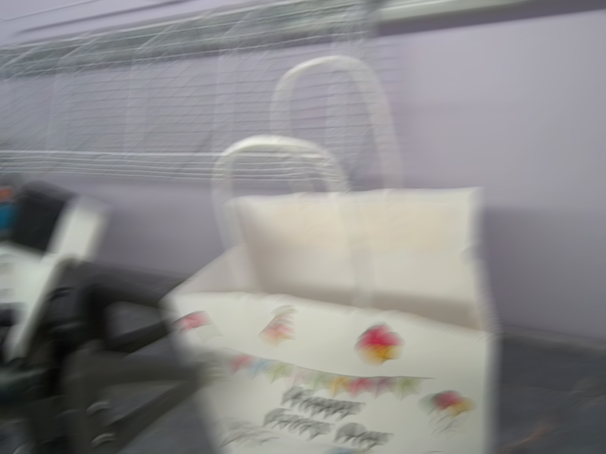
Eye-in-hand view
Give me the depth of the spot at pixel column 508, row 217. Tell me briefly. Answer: It's roughly 46.5 cm from the lens.
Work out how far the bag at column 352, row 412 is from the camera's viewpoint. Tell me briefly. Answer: Maybe 28.3 cm.
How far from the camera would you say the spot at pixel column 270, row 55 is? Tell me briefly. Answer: It's 46.5 cm away.
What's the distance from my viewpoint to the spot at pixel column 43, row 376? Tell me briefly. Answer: About 22.7 cm from the camera.
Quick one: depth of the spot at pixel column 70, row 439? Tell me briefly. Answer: I'd say 22.1 cm.
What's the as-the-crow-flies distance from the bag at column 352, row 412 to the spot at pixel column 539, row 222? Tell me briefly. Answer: The distance is about 29.9 cm.
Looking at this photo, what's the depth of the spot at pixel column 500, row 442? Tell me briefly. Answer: 44.7 cm or so.
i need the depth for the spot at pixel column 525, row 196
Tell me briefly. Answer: Close to 44.7 cm.
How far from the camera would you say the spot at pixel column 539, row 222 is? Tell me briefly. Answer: Depth: 45.4 cm.
